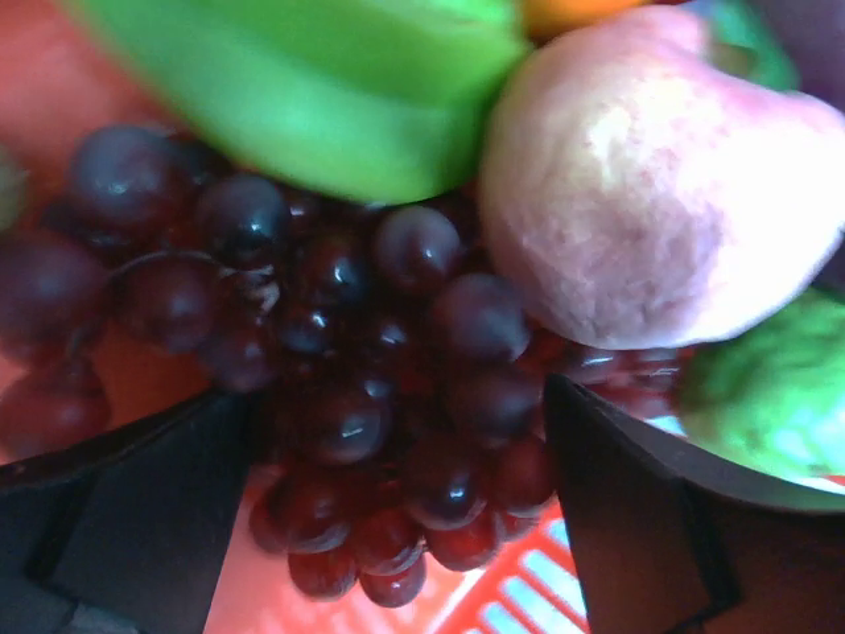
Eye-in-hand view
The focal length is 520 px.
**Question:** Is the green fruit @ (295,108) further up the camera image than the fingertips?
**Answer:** Yes

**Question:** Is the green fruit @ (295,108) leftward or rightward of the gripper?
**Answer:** Left

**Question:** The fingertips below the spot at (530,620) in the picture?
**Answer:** No

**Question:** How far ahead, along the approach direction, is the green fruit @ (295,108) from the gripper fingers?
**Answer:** 0.7 centimeters

